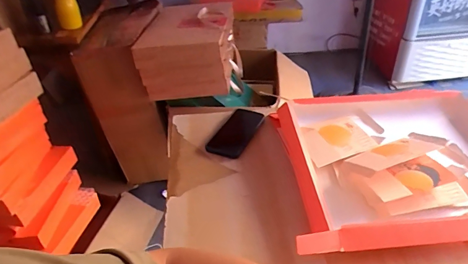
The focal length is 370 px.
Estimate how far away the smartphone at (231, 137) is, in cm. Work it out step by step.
Edge pixels: (255, 111), (218, 155)
Physical size across the line of sight: about 12.3 cm
Size in pixels = sqrt((255 - 218)^2 + (155 - 111)^2) = 57 px
Distance = focal length * physical size / size in pixels = 370 * 12.3 / 57 = 79.8 cm
